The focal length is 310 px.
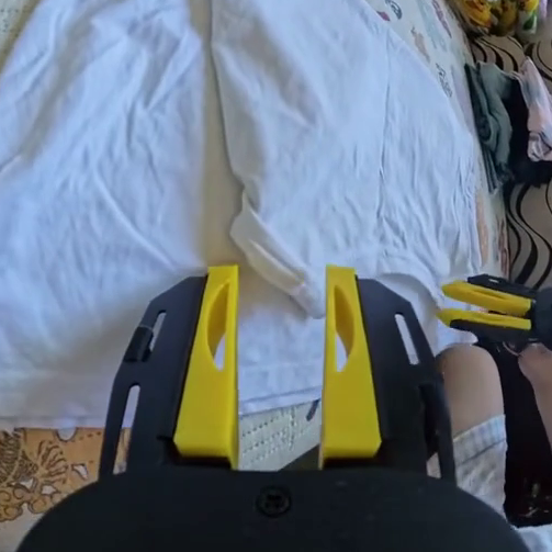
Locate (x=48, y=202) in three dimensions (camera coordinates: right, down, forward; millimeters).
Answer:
(-102, -31, 113)

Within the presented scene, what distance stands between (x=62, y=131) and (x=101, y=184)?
33 mm

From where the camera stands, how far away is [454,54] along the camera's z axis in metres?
0.59

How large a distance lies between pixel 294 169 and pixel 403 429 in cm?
17.0

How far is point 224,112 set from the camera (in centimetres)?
16.7

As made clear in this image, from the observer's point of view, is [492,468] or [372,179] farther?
[492,468]

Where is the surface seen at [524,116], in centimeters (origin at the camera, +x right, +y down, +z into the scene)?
(66.5, -41.6, 58.8)

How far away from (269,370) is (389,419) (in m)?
0.13

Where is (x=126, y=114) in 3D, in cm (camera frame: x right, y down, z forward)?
(-7.7, -8.1, 13.3)

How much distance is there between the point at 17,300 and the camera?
0.11 m

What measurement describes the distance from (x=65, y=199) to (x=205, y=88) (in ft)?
0.33

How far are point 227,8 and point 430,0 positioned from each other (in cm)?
75.6

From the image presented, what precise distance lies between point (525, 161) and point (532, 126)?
0.10 meters

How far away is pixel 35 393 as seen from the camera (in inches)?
4.32

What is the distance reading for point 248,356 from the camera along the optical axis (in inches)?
7.19

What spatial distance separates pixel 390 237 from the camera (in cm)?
28.8

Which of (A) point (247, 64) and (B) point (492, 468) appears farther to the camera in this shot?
(B) point (492, 468)

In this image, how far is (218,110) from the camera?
6.50 inches

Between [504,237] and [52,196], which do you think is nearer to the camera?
[52,196]

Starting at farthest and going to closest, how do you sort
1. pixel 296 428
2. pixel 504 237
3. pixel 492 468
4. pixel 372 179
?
pixel 504 237
pixel 492 468
pixel 372 179
pixel 296 428

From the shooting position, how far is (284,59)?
0.18m

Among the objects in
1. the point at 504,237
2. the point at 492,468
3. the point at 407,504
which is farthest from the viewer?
the point at 504,237

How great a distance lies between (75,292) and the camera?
0.12 m
